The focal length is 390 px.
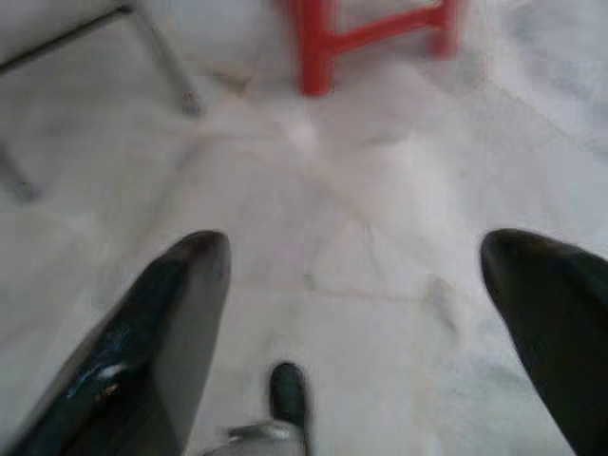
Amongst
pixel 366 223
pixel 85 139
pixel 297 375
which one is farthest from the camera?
pixel 85 139

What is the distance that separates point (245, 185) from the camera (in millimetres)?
786

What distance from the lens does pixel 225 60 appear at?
2.794 ft

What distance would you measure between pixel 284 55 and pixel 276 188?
0.308 metres

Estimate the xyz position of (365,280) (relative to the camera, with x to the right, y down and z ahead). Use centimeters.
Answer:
(11.4, 9.8, 67.9)

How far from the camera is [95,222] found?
0.794 meters

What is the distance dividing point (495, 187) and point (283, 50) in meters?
0.530

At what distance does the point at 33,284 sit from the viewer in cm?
78.4

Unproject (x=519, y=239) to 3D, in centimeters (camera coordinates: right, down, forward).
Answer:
(4.8, 0.3, 8.5)

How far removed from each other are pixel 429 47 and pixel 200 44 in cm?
50.6

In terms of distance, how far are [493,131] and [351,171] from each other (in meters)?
0.306

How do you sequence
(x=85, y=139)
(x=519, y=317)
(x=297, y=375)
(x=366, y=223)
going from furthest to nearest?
(x=85, y=139)
(x=366, y=223)
(x=297, y=375)
(x=519, y=317)

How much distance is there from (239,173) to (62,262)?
0.401m

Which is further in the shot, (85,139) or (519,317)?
(85,139)

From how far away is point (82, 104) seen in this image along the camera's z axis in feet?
2.796

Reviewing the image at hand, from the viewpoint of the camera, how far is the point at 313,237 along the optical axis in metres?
0.723

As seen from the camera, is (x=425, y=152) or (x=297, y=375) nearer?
(x=297, y=375)

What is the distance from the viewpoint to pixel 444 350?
2.069 feet

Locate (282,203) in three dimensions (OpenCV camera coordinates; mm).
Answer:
(-35, -42, 765)

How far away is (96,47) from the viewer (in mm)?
879

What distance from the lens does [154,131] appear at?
827mm

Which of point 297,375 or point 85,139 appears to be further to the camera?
point 85,139

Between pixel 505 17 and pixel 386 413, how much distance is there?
0.861 metres
